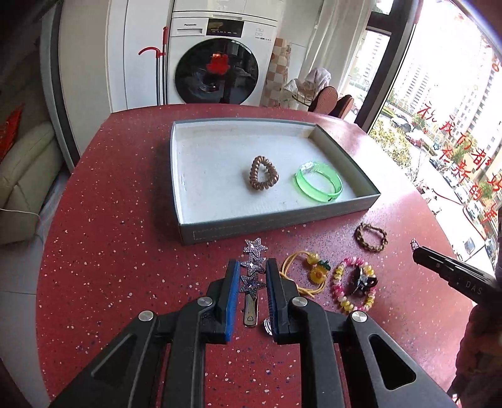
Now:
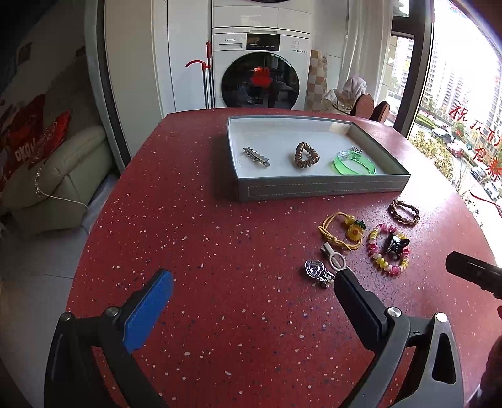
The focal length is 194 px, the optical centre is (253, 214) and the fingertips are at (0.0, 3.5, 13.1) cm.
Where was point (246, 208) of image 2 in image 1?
[193, 253]
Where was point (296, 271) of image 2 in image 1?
[255, 329]
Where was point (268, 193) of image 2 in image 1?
[217, 234]
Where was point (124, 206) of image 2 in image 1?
[64, 249]
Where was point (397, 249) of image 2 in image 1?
[363, 288]
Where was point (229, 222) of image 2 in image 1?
[175, 274]
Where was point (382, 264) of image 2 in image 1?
[347, 306]
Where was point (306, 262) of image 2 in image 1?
[265, 318]
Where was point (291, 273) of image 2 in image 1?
[249, 331]
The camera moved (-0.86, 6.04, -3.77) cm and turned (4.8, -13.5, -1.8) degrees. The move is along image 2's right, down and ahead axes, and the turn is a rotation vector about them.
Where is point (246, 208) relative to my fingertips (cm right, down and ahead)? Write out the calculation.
Match in image 1: (193, 253)
Lens distortion: small
Corrected for the turn = (193, 253) rotated by (-4.8, 13.5, 1.8) degrees = (238, 267)
Parallax in y = 267 - 208 = 59 px
Pixels from centre = 267 - 214 = 53 px
Depth = (focal length · move down - pixels from centre · move ahead) / parallax = (194 · 6.04 - 53 · (-3.77)) / 59 = (1171.76 - (-199.81)) / 59 = 1371.57 / 59 = 23.2 cm
Right of the camera = (x - centre x) · depth / focal length = (246 - 253) · 23.2 / 194 = -0.8 cm
Down from the camera = (y - centre y) · depth / focal length = (208 - 214) · 23.2 / 194 = -0.7 cm
From the fingertips = (right, down, depth) - fingertips = (-0.8, -0.7, 23.2) - (0.0, 3.5, 13.1) = (-0.8, -4.2, 10.1) cm
Between the fingers? no
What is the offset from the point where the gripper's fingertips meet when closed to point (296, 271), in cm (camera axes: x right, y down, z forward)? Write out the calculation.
Match in image 1: (255, 329)
Lens distortion: too large to triangulate
Depth by eye ≈ 17.6 cm
Right of the camera ≈ 4.2 cm
Down from the camera ≈ 5.5 cm
From the fingertips = (right, down, depth) - fingertips = (4.2, 5.5, 17.6) - (0.0, 3.5, 13.1) = (4.2, 2.0, 4.5) cm
Between the fingers? no
